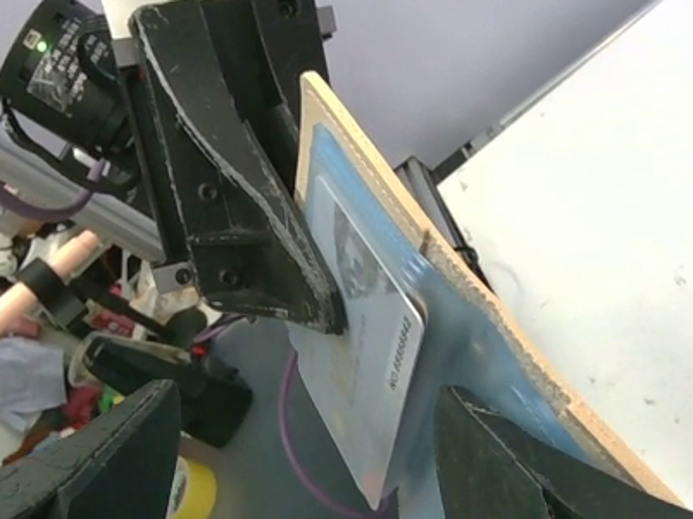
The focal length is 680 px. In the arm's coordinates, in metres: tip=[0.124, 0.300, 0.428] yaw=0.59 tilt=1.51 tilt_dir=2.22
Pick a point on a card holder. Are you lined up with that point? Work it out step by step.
Card holder: pixel (504, 366)
Where the gripper would land if lowered vertically: (394, 443)
Offset right in the picture: about 0.041 m
Offset up in the picture: about -0.003 m
Picture right, in the arm's axes = (cos(yaw), sin(yaw)) = (cos(0.59), sin(0.59)) = (0.831, 0.556)
Picture up, in the arm's axes = (-sin(yaw), cos(yaw)) = (-0.556, 0.831)
Move = offset right * picture right + offset up * picture up = 0.041 * (0.831, 0.556) + (-0.003) * (-0.556, 0.831) = (0.036, 0.020) m
Target = tip + move = (0.124, 0.300) + (0.036, 0.020) = (0.160, 0.320) m
Distance to move = sqrt(0.036^2 + 0.020^2) = 0.041 m
Lined up (within 0.02 m)? 0.041 >= 0.02, so no
